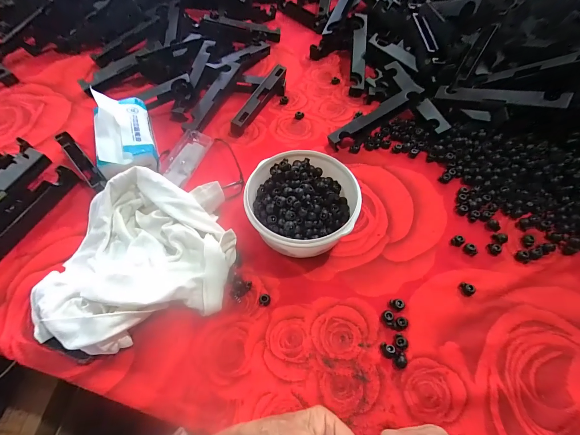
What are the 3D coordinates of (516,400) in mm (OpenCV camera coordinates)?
(263, 212, 323)

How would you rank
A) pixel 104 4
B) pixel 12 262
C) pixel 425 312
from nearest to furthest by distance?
pixel 425 312
pixel 12 262
pixel 104 4

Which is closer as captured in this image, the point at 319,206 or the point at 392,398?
the point at 392,398

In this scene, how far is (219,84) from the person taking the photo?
0.570 metres

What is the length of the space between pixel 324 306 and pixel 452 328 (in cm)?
16.9

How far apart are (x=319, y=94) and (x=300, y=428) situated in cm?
59.7

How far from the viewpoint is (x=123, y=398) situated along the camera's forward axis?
32.8 cm

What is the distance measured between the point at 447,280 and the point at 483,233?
110mm

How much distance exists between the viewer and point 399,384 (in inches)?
13.19

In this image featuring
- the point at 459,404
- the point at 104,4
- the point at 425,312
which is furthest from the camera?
the point at 104,4

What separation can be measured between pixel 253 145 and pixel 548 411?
1.809 ft

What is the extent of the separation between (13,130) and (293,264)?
2.039 feet

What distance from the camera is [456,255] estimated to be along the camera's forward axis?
0.422 meters

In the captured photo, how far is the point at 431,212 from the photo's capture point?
0.463 meters

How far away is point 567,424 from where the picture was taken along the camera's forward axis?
306 mm

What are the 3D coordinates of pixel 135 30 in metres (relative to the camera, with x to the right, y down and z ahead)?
(-0.374, -0.452, 0.674)

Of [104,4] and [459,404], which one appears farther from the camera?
[104,4]

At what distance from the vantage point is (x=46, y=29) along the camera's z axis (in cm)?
67.4

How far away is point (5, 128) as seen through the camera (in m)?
0.557

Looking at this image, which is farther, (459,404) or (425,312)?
(425,312)

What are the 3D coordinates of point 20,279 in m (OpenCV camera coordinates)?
(-0.390, 0.089, 0.402)

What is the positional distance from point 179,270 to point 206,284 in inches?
1.92

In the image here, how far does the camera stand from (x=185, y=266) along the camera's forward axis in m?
0.400
